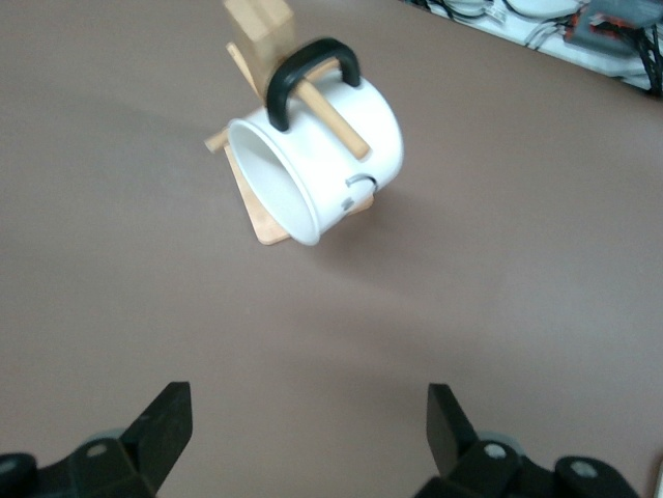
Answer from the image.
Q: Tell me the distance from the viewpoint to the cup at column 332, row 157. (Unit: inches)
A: 9.4 inches
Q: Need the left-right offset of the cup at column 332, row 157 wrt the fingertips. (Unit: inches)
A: 0.3 inches right
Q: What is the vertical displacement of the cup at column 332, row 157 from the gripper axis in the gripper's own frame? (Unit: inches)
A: 4.4 inches up
